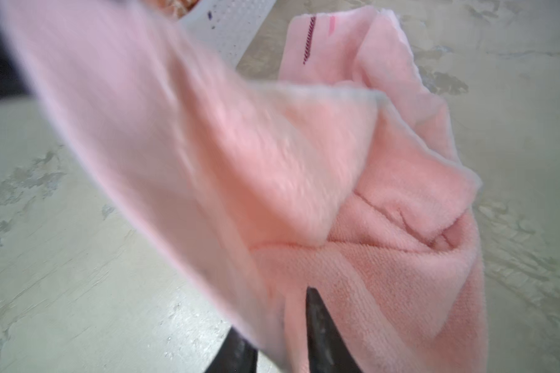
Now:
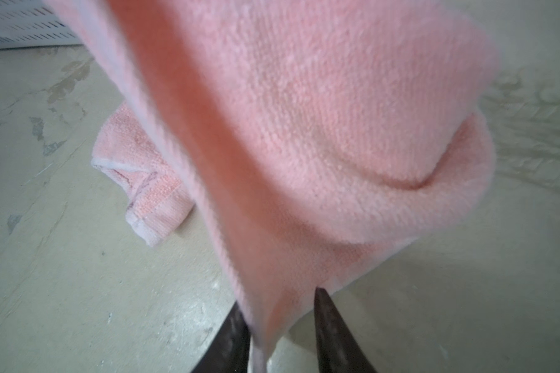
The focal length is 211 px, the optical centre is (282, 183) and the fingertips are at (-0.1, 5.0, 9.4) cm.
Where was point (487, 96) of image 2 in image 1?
[483, 213]
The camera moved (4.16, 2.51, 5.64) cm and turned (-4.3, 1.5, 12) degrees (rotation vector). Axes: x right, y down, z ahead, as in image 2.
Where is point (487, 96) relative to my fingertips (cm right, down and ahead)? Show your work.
Same point in image 1: (483, 213)
Lens distortion: small, but non-square pixels can throw off triangulation
Depth by eye ≈ 13.0 cm
Right of the camera ≈ 12.7 cm
Down from the camera ≈ -5.1 cm
Offset = (right, down, depth) - fingertips = (12.7, -5.1, 13.0) - (-0.1, 5.0, 9.4) = (12.8, -10.1, 3.6) cm
Between the fingers? no
